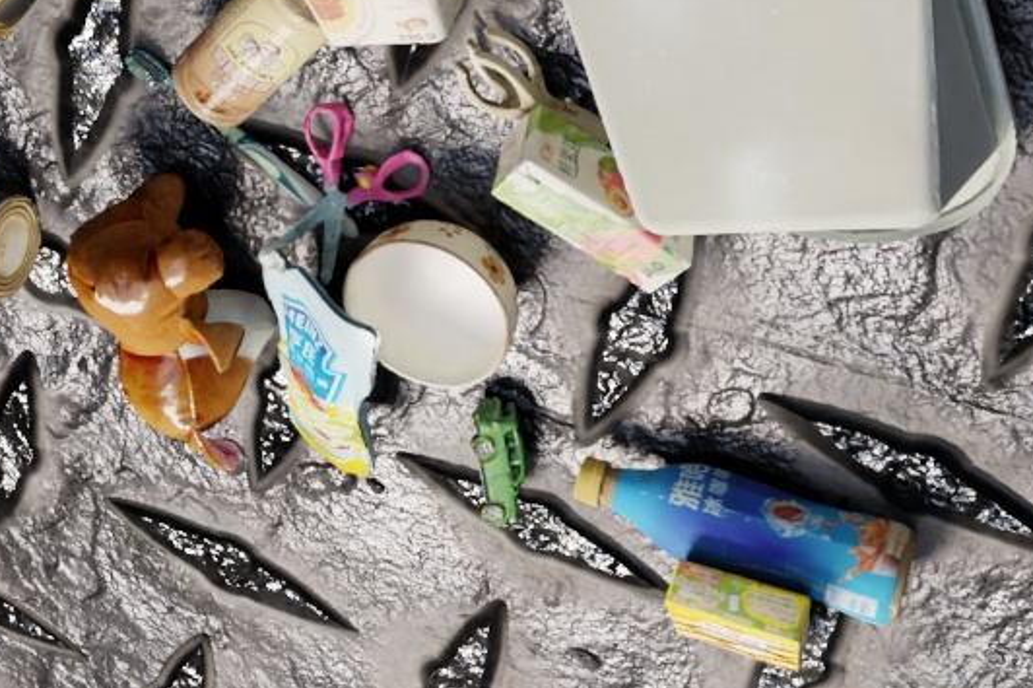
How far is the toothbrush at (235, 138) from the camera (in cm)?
116.4
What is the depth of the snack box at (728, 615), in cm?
116.2
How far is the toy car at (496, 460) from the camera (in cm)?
120.7
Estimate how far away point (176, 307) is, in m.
1.142
